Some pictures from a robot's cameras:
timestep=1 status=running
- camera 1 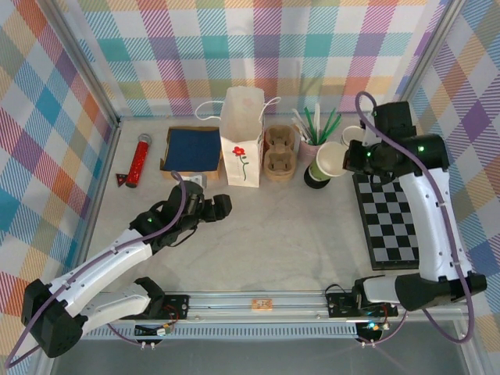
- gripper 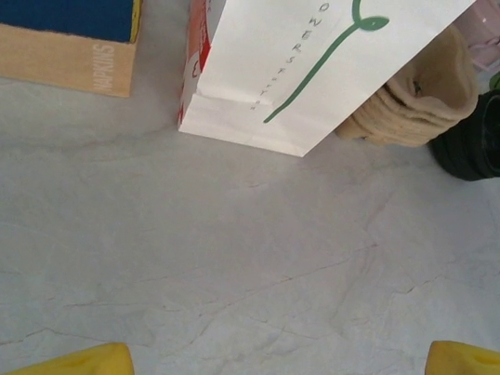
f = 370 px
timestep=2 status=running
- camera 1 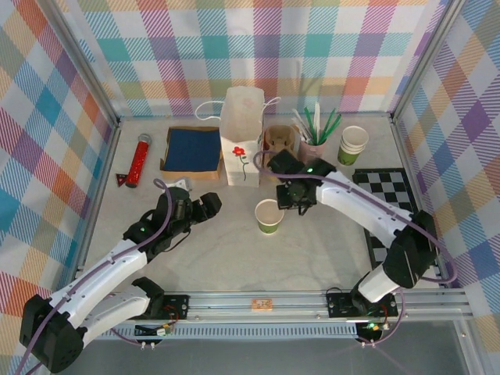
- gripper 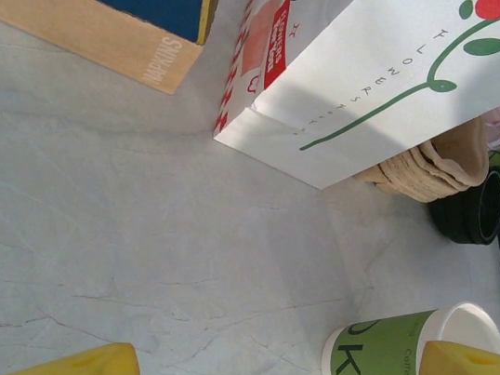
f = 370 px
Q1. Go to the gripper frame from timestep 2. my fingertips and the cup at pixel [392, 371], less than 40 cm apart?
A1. Yes.

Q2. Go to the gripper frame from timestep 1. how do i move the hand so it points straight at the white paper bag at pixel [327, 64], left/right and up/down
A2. About 3.1 cm to the right and 6.2 cm up.

